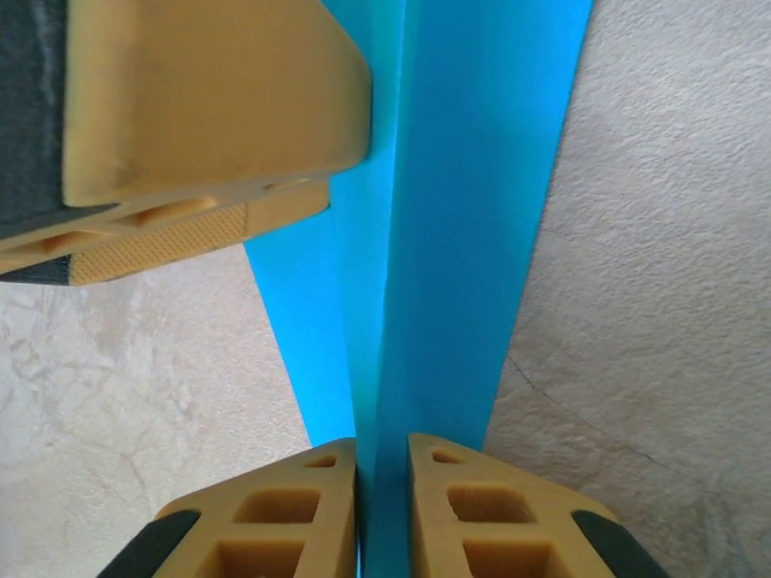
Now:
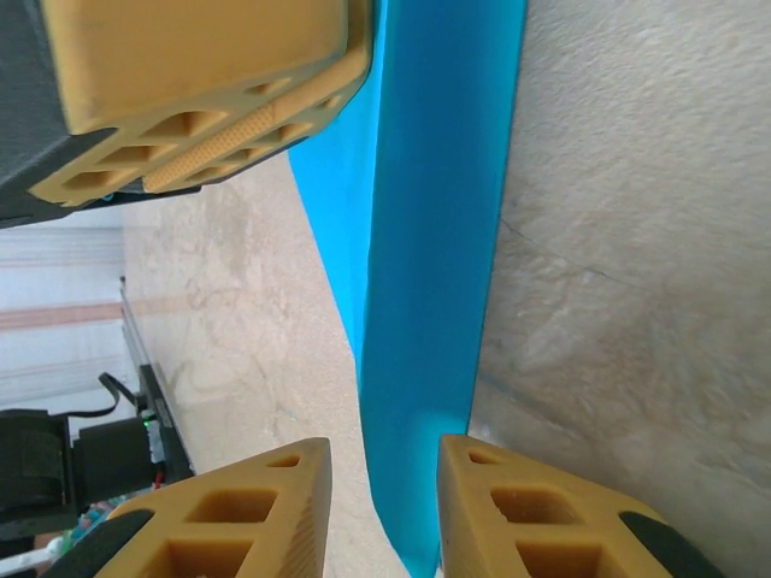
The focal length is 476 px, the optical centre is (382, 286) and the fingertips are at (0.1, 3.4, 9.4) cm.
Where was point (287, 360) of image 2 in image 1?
[184, 470]
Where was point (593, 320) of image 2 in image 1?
[633, 501]
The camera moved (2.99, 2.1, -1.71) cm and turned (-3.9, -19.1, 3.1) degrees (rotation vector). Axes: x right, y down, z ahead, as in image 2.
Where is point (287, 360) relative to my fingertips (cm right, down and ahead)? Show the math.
Same point in image 1: (184, 470)
Lens distortion: small
Without the rotation = (184, 470) rotated by (3.9, 19.1, -3.1) degrees = (364, 427)
Disparity in x = 364 - 287 = 77 px
Pixels from centre = 364 - 382 = -18 px
Depth = (focal length * move right - pixels from centre * move ahead) / disparity = (476 * 2.99 - (-18) * (-1.71)) / 77 = (1423.24 - 30.78) / 77 = 1392.46 / 77 = 18.1 cm
Right of the camera = (x - centre x) * depth / focal length = (287 - 382) * 18.1 / 476 = -3.6 cm
Down from the camera = (y - centre y) * depth / focal length = (360 - 286) * 18.1 / 476 = 2.8 cm
Offset = (right, down, depth) - fingertips = (-3.6, 2.8, 18.1) - (0.1, 3.4, 9.4) = (-3.7, -0.6, 8.7) cm
Would closing now pinch that exact spot? no
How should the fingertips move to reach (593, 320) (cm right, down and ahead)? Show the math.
Same point in image 1: (633, 501)
Lens distortion: small
Without the rotation = (633, 501) rotated by (3.9, 19.1, -3.1) degrees = (892, 497)
Disparity in x = 892 - 593 = 299 px
Pixels from centre = 892 - 382 = 510 px
Depth = (focal length * move right - pixels from centre * move ahead) / disparity = (476 * 2.99 - 510 * (-1.71)) / 299 = (1423.24 - (-872.1)) / 299 = 2295.34 / 299 = 7.7 cm
Right of the camera = (x - centre x) * depth / focal length = (593 - 382) * 7.7 / 476 = 3.4 cm
Down from the camera = (y - centre y) * depth / focal length = (320 - 286) * 7.7 / 476 = 0.6 cm
Offset = (right, down, depth) - fingertips = (3.4, 0.6, 7.7) - (0.1, 3.4, 9.4) = (3.3, -2.8, -1.7) cm
Would closing now pinch that exact spot? no
